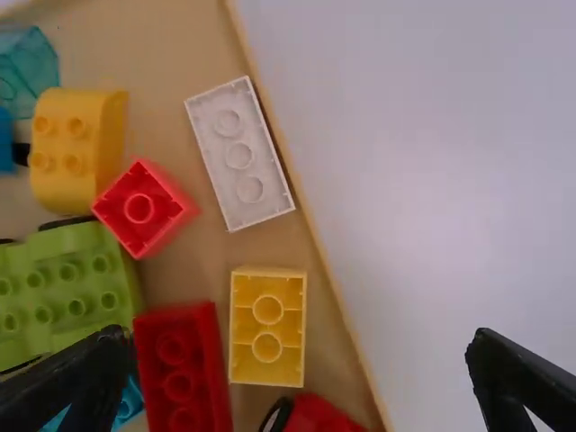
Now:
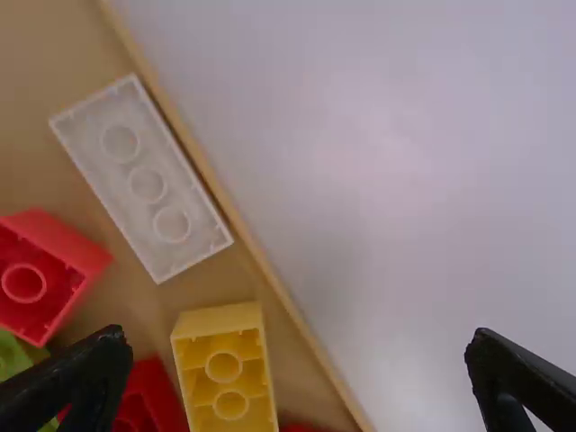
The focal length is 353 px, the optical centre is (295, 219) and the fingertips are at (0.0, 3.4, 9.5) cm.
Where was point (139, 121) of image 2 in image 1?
[244, 107]
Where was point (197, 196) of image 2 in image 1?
[274, 168]
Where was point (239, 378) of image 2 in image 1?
[279, 323]
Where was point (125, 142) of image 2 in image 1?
[231, 122]
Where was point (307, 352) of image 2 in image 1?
[341, 327]
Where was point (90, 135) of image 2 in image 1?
[209, 113]
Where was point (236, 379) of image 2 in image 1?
[276, 323]
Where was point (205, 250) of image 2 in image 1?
[272, 212]
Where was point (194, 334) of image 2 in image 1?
[250, 273]
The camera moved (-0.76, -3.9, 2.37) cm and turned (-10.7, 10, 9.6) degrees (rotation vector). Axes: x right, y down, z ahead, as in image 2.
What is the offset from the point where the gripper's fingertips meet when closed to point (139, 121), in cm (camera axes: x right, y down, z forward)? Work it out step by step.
In image 1: (244, 107)
Lens distortion: small
With the camera's turn undone = (244, 107) rotated by (10.7, -10, -9.6) degrees = (145, 39)
Shift in y = 39 - 121 = -82 px
Pixels from centre = 39 - 219 = -180 px
Depth = (focal length · move down - pixels from centre · move ahead) / shift = (353 · (-3.9) - (-180) · 2.37) / (-82) = (-1376.7 - (-426.6)) / (-82) = -950.1 / (-82) = 11.6 cm
Right of the camera = (x - centre x) · depth / focal length = (139 - 295) · 11.6 / 353 = -5.1 cm
Down from the camera = (y - centre y) · depth / focal length = (121 - 219) · 11.6 / 353 = -3.2 cm
Offset = (right, down, depth) - fingertips = (-5.1, -3.2, 11.6) - (0.0, 3.4, 9.5) = (-5.1, -6.6, 2.1) cm
Between the fingers? no
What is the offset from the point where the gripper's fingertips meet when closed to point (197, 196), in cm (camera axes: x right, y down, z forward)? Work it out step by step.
In image 1: (274, 168)
Lens distortion: small
With the camera's turn undone = (274, 168) rotated by (10.7, -10, -9.6) degrees = (194, 106)
Shift in y = 106 - 196 = -90 px
Pixels from centre = 106 - 219 = -113 px
Depth = (focal length · move down - pixels from centre · move ahead) / shift = (353 · (-3.9) - (-113) · 2.37) / (-90) = (-1376.7 - (-267.81)) / (-90) = -1108.89 / (-90) = 12.3 cm
Right of the camera = (x - centre x) · depth / focal length = (197 - 295) · 12.3 / 353 = -3.4 cm
Down from the camera = (y - centre y) · depth / focal length = (196 - 219) · 12.3 / 353 = -0.8 cm
Offset = (right, down, depth) - fingertips = (-3.4, -0.8, 12.3) - (0.0, 3.4, 9.5) = (-3.4, -4.2, 2.8) cm
Between the fingers? no
